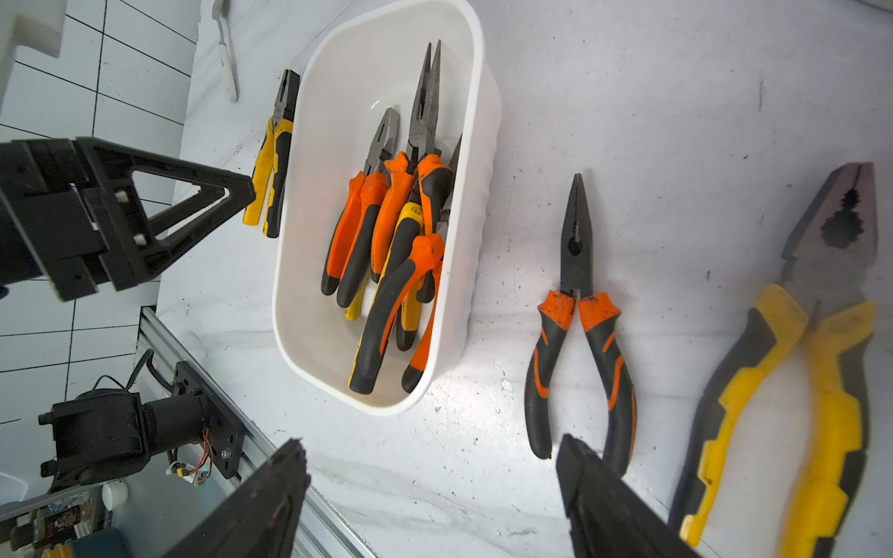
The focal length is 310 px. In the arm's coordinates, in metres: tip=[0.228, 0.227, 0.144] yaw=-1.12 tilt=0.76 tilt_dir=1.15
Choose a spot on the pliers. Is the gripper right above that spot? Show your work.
Pliers: pixel (600, 312)
Spot straight below the gripper: (531, 384)
Error right in the picture ≈ 0.038 m
Error up in the picture ≈ 0.042 m
Picture right, in the arm's axes = (cos(yaw), sin(yaw)) = (cos(-1.12), sin(-1.12)) = (0.436, -0.900)
Picture up, in the arm's axes = (-sin(yaw), cos(yaw)) = (0.900, 0.436)
Move = error right × picture right + error up × picture up = 0.038 × (0.436, -0.900) + 0.042 × (0.900, 0.436) = (0.054, -0.016) m
New position = tip + move = (0.228, 0.227) + (0.054, -0.016) = (0.282, 0.211) m
Distance to move = √(0.054² + (-0.016)²) = 0.056 m
Lined up (within 0.02 m)? 0.056 ≥ 0.02, so no
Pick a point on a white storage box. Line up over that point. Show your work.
White storage box: pixel (361, 76)
Spot straight below the gripper: (531, 384)
Error right in the picture ≈ -0.129 m
Error up in the picture ≈ 0.220 m
Picture right, in the arm's axes = (cos(yaw), sin(yaw)) = (cos(-1.12), sin(-1.12)) = (0.436, -0.900)
Picture up, in the arm's axes = (-sin(yaw), cos(yaw)) = (0.900, 0.436)
Move = error right × picture right + error up × picture up = -0.129 × (0.436, -0.900) + 0.220 × (0.900, 0.436) = (0.142, 0.212) m
New position = tip + move = (0.228, 0.227) + (0.142, 0.212) = (0.370, 0.439) m
Distance to move = √(0.142² + 0.212²) = 0.255 m
Lined up already (within 0.02 m)? 0.255 ≥ 0.02, so no
